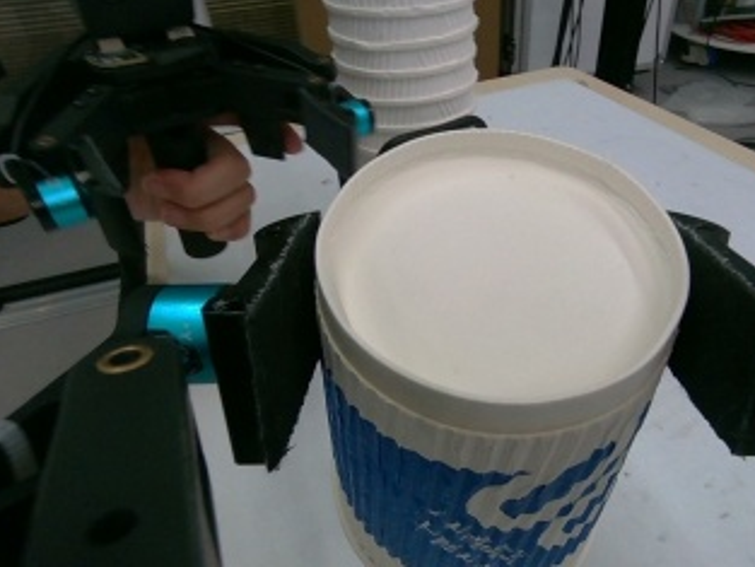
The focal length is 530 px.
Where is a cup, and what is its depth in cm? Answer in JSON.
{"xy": [502, 266], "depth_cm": 9.0}
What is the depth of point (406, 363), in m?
0.08
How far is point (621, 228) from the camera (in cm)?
9.7
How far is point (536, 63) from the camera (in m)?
2.13
